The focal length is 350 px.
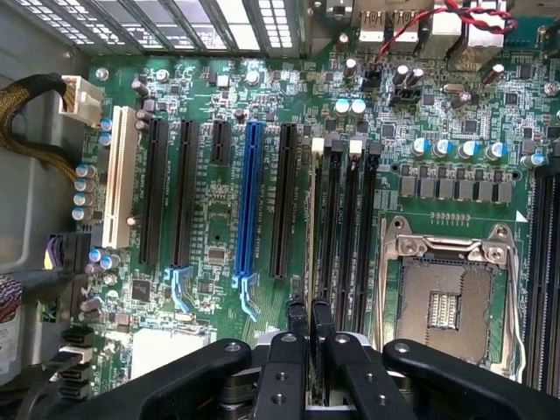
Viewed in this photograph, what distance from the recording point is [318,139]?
18.7 cm

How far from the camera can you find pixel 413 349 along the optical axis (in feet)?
0.333

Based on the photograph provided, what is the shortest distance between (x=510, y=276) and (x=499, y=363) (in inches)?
1.91

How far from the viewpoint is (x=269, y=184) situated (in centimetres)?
20.9

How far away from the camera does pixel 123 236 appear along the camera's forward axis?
0.690 ft

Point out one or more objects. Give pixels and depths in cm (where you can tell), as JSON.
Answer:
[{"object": "ram", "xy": [311, 219]}, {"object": "motherboard", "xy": [210, 219], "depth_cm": 21.3}]

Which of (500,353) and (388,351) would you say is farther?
(500,353)

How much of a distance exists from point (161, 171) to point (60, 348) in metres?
0.132

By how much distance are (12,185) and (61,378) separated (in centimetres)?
12.4

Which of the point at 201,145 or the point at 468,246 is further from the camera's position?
the point at 201,145

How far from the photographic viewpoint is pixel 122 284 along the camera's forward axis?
0.220m

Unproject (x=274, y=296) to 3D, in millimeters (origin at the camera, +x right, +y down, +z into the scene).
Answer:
(-3, 49, 207)

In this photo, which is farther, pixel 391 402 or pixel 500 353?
pixel 500 353

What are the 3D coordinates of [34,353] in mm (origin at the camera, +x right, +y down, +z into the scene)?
(-153, 87, 212)

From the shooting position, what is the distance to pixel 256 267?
209 millimetres

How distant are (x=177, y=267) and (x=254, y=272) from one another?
0.150ft

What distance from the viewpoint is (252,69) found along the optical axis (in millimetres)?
211

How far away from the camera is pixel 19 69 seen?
184 millimetres
